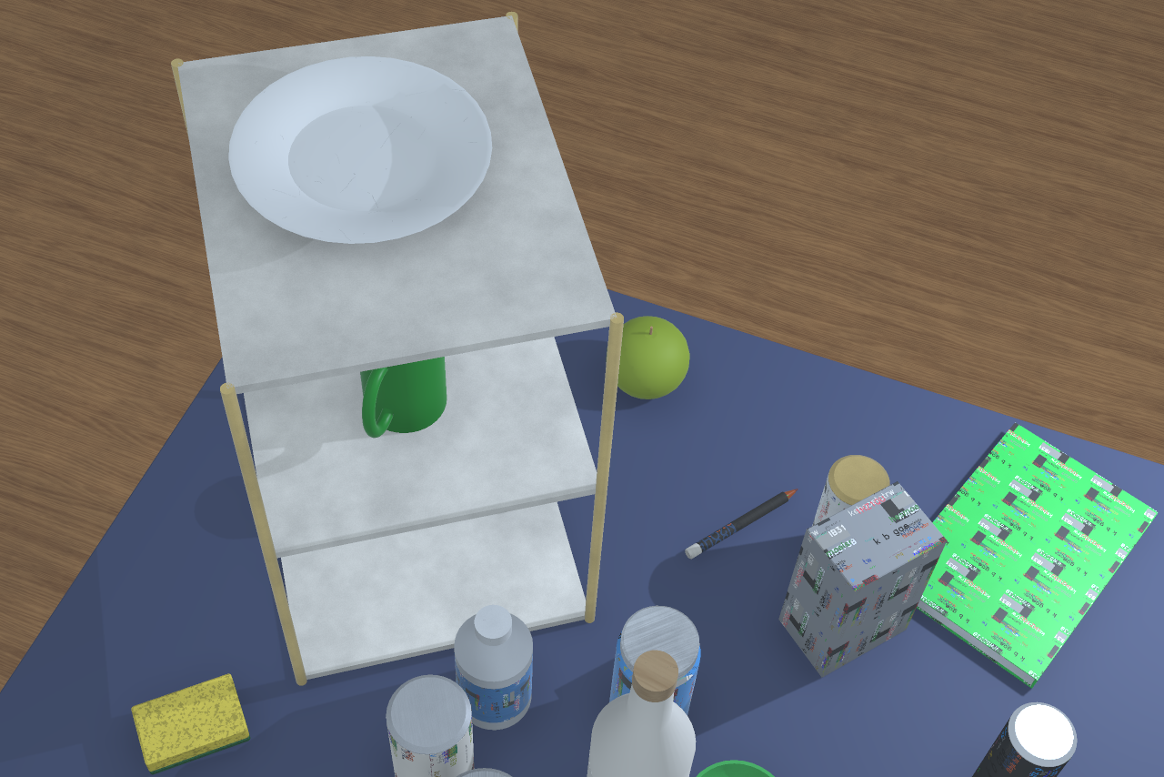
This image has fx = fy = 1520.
Need depth of the plate seen at 360,149 from the camera. I need it in meters. Just the number.
1.1
I'm checking: the sponge seen at 190,723 further than 1.8 m from the camera?
No.
What's the distance from my viewpoint to the surface at 245,124? I need it in meters. Just the number.
1.1
Camera-to-bottle seen at 495,667 range? I need it in meters. Just the number.
1.2
The surface at 928,272 or the surface at 377,136: which one is nearer the camera?
surface at 377,136
